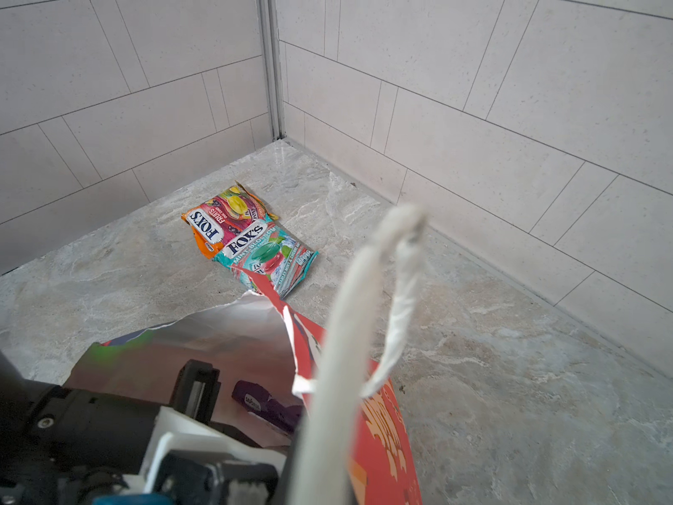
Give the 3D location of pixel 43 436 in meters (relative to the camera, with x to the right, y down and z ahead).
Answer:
(-0.136, 0.079, 0.114)

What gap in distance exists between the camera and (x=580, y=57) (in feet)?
1.199

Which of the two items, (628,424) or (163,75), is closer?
(628,424)

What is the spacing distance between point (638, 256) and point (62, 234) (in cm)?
99.6

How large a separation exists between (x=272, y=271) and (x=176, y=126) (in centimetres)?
42.8

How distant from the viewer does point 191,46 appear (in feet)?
1.911

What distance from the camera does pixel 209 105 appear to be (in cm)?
66.0

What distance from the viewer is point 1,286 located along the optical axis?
44.2 centimetres

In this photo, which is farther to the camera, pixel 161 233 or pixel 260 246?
pixel 161 233

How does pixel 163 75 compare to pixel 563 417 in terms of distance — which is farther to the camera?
pixel 163 75

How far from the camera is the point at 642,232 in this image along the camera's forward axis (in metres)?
0.399

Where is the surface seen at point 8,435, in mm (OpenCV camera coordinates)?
(-148, 76, 109)

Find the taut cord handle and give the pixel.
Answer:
[360,306]

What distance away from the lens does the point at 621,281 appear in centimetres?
43.8

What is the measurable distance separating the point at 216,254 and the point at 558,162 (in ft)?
1.748

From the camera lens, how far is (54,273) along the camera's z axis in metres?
0.465

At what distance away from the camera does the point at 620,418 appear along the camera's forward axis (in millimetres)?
391

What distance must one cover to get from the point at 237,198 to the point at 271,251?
0.156 metres
